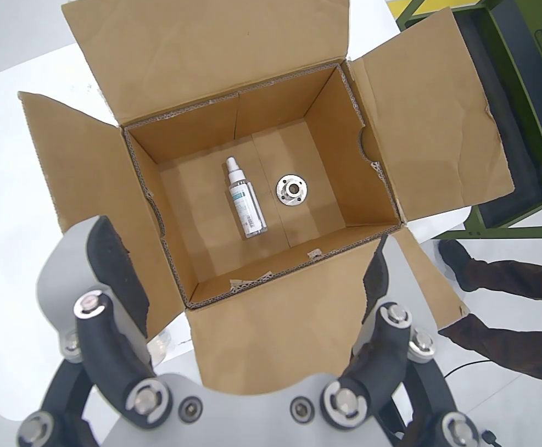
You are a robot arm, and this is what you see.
<question>Can you tell how far the spot at (116, 49) is from the camera? Tell me briefly.</question>
<answer>Roughly 249 millimeters from the viewpoint.</answer>
<question>Estimate depth: the spot at (212, 328). Tell me briefly.</question>
<answer>Approximately 277 millimeters.</answer>
<question>Find the distance between the spot at (445, 164) and the spot at (37, 254). Tell me briefly.</question>
<answer>It comes to 630 millimeters.</answer>
<question>Tell me if the spot at (37, 254) is beyond 200 millimeters from the camera. (yes/no)</question>
<answer>yes</answer>
<question>how far is it the spot at (208, 316) to the spot at (366, 124)
Tell me briefly.</question>
<answer>Somewhere around 290 millimeters.</answer>
<question>Which has the larger depth value, the spot at (275, 201) or the spot at (445, 164)? Tell me briefly.</question>
<answer>The farther one is the spot at (275, 201).</answer>
<question>Find the depth of the spot at (366, 124). Tell me briefly.</question>
<answer>Close to 324 millimeters.</answer>
